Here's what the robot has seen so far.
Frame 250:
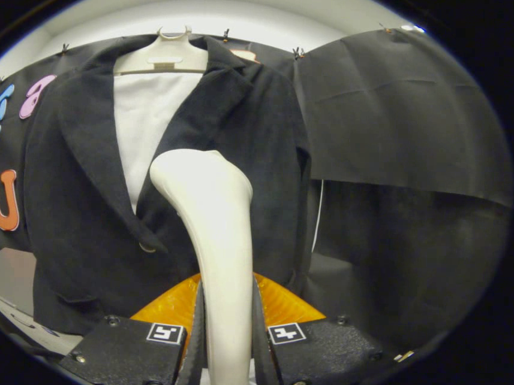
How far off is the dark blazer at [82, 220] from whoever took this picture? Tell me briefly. 0.124 metres from the camera.
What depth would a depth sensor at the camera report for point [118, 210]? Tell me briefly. Roughly 0.131 metres from the viewpoint.
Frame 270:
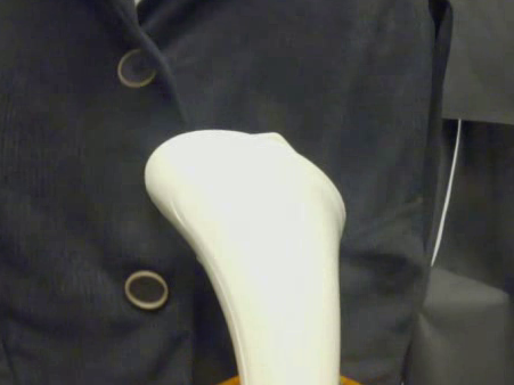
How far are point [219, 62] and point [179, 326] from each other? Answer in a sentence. It's about 0.157 metres.
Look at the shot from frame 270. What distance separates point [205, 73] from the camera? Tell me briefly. Close to 0.177 metres.
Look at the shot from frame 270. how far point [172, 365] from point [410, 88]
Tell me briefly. About 0.230 metres, straight-line.
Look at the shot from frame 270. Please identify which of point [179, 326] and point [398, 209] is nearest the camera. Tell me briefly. Going with point [179, 326].
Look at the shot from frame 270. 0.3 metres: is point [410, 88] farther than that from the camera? No.
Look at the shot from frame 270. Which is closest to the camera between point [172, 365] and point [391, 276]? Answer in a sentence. Pretty sure it's point [172, 365].
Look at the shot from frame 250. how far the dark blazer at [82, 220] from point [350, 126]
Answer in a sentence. The distance is about 0.756 metres.
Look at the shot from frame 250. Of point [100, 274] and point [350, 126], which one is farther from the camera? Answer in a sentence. Point [350, 126] lies farther out.
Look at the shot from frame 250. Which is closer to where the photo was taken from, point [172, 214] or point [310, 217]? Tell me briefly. Point [172, 214], I think.
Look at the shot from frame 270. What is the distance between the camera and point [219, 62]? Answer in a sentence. That's 0.179 metres.
